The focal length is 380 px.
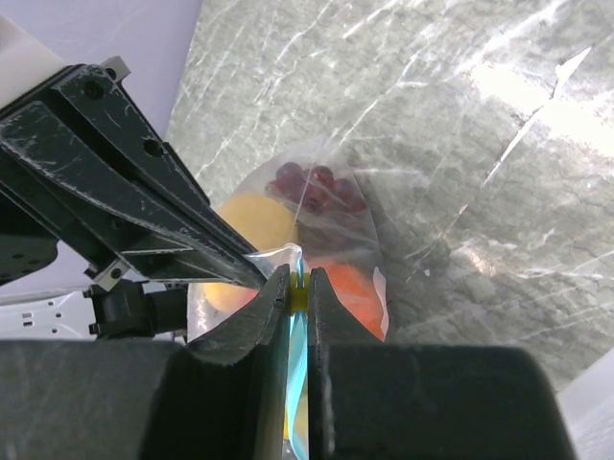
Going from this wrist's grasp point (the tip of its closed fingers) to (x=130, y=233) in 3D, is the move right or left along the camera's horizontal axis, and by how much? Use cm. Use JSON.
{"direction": "left", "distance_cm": 8.7}

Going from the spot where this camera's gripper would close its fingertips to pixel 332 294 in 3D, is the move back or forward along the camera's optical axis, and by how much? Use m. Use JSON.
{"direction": "back", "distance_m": 0.039}

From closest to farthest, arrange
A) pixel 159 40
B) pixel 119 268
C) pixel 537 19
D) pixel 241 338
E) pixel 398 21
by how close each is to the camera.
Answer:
pixel 241 338, pixel 119 268, pixel 537 19, pixel 398 21, pixel 159 40

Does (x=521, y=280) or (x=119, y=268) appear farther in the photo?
(x=521, y=280)

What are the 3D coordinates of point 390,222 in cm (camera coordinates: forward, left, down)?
(32.0, -6.5, -0.4)

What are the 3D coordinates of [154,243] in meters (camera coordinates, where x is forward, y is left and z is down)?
(0.184, 0.078, 0.008)

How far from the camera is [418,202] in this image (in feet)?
0.985

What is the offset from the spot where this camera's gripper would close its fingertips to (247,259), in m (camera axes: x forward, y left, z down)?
(0.018, 0.024, -0.005)

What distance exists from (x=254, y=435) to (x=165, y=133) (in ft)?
2.205

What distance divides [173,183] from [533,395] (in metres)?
0.157

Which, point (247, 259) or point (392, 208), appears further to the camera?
point (392, 208)

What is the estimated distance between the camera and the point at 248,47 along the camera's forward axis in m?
0.466

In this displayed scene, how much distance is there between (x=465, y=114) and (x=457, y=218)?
0.248 ft

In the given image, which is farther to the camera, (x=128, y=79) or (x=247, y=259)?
(x=128, y=79)

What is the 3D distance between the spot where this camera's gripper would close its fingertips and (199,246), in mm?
48

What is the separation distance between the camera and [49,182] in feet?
0.516

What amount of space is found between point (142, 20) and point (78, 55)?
0.105m

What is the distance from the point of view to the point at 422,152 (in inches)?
11.68

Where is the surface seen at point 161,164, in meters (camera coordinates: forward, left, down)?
(0.163, 0.066, -0.028)

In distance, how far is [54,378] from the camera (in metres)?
0.032

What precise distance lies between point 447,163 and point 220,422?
265 millimetres

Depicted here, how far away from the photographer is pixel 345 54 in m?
0.352

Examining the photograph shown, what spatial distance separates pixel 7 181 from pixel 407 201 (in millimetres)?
254

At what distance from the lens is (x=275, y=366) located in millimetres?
92

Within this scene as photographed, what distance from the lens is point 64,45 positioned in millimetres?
523

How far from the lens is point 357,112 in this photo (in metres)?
0.344

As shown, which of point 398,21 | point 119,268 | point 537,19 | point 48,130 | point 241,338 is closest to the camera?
point 241,338
